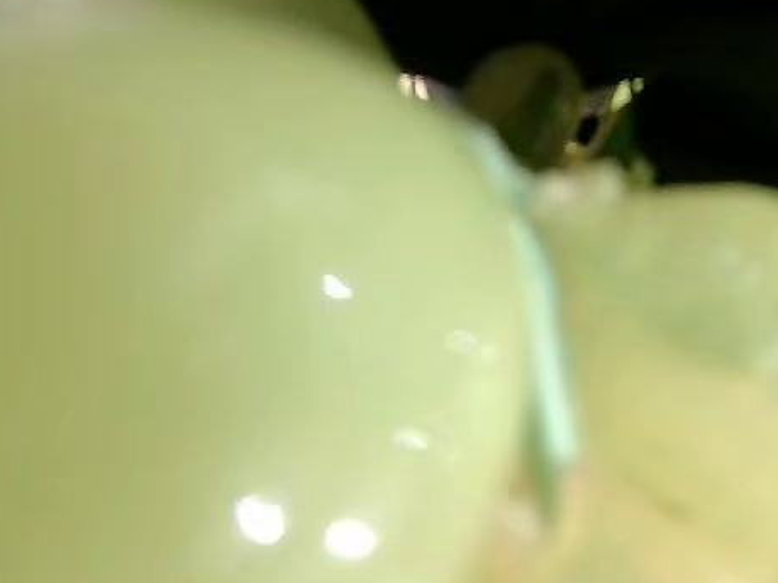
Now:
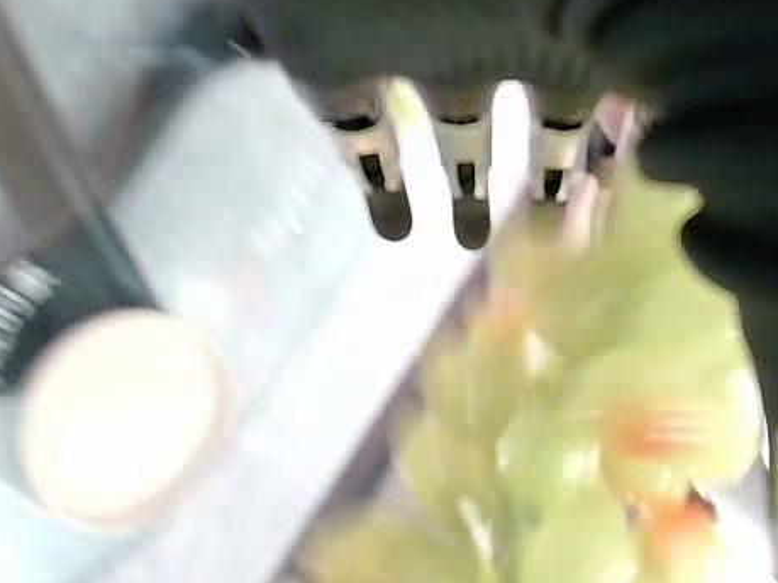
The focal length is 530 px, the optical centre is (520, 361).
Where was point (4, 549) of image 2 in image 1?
out of view
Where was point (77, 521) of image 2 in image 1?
out of view
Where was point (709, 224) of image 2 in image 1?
on the gripper
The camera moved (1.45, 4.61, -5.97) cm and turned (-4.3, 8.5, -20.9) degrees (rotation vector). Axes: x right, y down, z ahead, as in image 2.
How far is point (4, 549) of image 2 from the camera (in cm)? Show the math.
Match in image 1: out of view, so can't triangulate
Depth by eye ≈ 41.5 cm
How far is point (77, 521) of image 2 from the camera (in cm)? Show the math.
Match in image 1: out of view, so can't triangulate
Depth by eye ≈ 43.3 cm
